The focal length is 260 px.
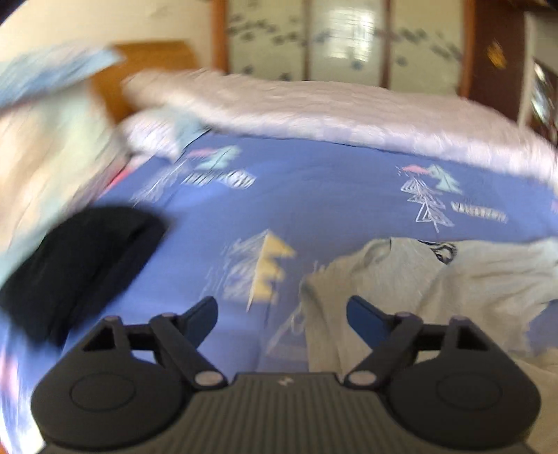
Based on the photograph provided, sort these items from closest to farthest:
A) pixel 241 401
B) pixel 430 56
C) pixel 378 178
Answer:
pixel 241 401 < pixel 378 178 < pixel 430 56

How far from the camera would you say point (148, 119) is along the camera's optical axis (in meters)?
0.678

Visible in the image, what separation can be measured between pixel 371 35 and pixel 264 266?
2.076 metres

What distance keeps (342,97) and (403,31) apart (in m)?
1.260

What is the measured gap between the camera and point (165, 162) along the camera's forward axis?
0.634 m

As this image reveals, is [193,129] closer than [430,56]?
Yes

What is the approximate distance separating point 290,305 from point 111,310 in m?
0.233

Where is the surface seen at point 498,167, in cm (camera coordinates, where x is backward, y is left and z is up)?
(-62.0, -70.6, 24.3)

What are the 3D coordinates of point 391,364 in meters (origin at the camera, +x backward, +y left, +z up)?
(-0.064, -0.030, -0.035)

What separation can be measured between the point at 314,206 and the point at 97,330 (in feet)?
1.338

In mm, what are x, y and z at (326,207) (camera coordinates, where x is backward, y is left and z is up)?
(-450, -73, 57)

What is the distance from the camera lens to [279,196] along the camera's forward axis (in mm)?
482

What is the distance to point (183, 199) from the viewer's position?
47.8cm

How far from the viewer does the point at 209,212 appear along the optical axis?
443mm

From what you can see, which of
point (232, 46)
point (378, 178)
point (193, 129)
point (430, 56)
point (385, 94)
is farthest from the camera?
point (232, 46)

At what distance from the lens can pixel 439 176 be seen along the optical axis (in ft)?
1.890

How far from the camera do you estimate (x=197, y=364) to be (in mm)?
65

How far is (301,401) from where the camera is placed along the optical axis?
0.168ft

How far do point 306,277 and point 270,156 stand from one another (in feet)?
1.336

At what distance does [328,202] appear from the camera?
1.522ft

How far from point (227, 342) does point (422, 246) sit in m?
0.259

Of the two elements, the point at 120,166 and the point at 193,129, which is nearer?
the point at 120,166

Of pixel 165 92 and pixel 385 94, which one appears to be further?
pixel 385 94
